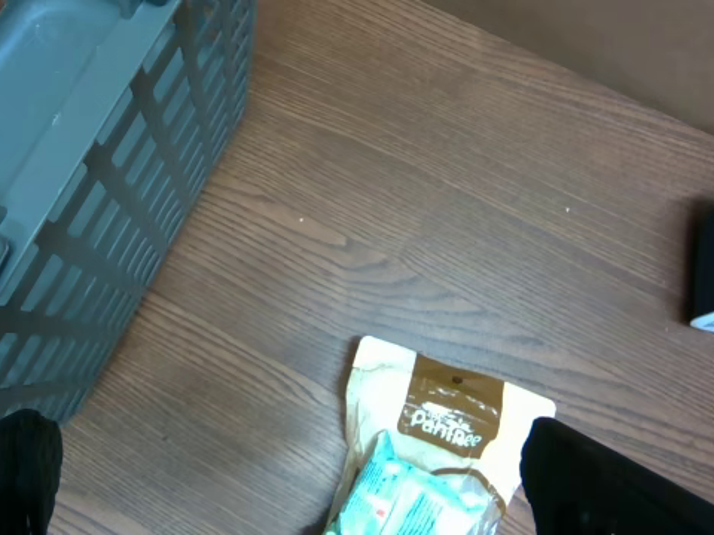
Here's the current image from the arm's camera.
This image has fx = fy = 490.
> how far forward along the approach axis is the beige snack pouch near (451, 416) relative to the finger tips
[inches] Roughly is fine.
around 8 in
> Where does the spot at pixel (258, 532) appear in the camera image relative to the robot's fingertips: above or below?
below
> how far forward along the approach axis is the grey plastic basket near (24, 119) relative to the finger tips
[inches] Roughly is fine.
around 15 in
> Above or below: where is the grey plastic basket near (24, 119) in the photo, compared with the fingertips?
above
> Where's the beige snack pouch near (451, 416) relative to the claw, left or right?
right
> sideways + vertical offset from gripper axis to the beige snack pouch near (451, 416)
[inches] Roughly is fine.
5 in right, then 7 in down
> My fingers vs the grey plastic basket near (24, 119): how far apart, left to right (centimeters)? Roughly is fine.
23 cm left
